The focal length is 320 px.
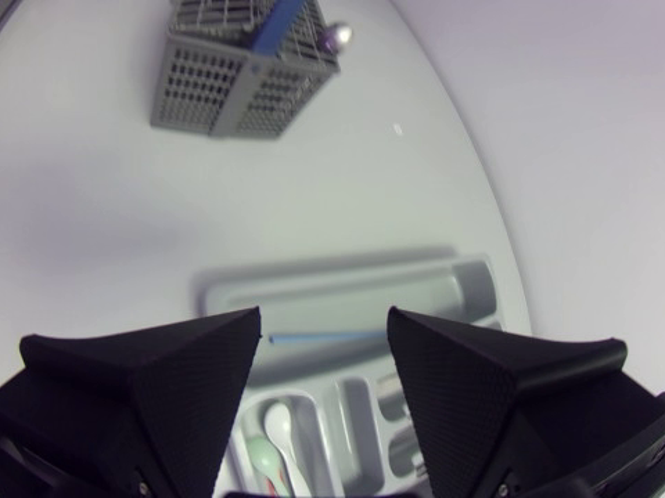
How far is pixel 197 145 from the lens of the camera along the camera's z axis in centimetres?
27.5

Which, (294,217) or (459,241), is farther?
(459,241)

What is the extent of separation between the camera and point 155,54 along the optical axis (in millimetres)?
271

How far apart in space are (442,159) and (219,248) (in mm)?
422

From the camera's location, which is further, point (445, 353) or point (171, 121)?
point (171, 121)

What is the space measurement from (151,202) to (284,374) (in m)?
0.185

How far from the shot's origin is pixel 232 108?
0.245 m

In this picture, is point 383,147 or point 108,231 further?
point 383,147

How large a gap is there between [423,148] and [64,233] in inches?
19.81

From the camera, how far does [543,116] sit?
1.631 ft

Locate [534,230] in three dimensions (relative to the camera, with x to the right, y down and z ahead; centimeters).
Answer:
(41.9, -3.4, 55.9)

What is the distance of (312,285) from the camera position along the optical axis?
0.253m

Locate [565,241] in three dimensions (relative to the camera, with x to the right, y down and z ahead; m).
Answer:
(0.463, -0.009, 0.501)

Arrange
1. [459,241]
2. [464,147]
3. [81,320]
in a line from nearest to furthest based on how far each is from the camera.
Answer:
[81,320] < [459,241] < [464,147]

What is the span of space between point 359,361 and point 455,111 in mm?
615

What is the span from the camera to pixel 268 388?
0.705ft

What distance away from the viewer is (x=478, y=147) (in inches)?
25.07

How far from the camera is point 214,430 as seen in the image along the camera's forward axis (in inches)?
3.05

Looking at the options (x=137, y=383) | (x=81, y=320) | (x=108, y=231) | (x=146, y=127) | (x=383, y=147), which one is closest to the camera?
(x=137, y=383)

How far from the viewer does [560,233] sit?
20.07 inches

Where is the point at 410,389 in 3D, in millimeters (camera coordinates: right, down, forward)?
(26, 48, 97)

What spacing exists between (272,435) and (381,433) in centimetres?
9.3

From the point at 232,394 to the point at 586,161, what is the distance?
0.661m
